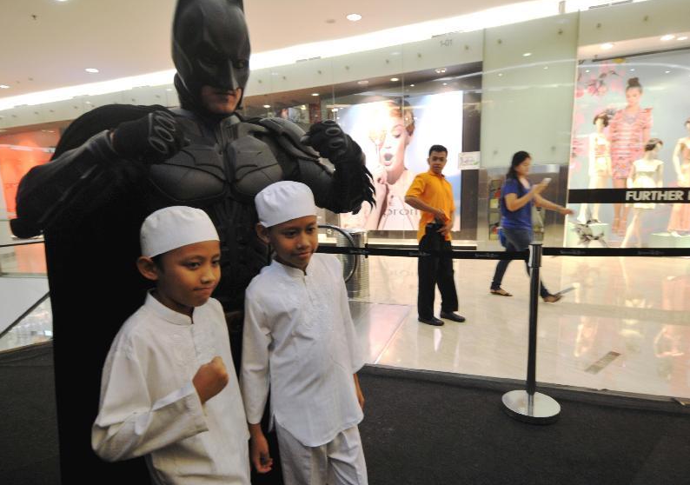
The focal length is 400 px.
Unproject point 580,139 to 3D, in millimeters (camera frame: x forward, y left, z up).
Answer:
(6771, -3914, 1713)

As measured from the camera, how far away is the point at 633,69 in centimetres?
629

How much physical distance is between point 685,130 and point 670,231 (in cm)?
159

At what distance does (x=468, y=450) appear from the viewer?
2.25 meters

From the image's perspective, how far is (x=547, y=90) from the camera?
6.07 m

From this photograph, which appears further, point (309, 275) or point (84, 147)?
point (309, 275)

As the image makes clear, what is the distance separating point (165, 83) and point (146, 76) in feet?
1.61

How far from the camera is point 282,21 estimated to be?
613 centimetres

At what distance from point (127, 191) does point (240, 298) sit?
50 centimetres

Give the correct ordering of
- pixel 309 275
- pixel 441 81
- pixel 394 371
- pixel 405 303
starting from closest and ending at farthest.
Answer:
pixel 309 275, pixel 394 371, pixel 405 303, pixel 441 81

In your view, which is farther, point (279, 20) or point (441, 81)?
point (441, 81)

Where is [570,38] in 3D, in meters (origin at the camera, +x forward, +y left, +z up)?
(5.87, -3.25, 2.94)

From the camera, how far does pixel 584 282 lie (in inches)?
222

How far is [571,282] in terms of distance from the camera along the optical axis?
5.71m

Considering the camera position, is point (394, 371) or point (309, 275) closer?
point (309, 275)

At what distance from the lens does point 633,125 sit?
6.36 m

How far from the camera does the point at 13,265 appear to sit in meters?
6.13

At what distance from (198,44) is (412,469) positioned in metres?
2.17

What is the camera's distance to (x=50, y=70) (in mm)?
7597

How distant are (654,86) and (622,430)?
6041 mm

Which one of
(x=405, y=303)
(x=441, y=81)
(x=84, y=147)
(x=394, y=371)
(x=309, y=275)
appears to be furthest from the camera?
(x=441, y=81)

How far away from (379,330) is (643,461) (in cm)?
230

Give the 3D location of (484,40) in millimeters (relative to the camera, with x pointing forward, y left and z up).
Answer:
(6415, -2207, 3202)
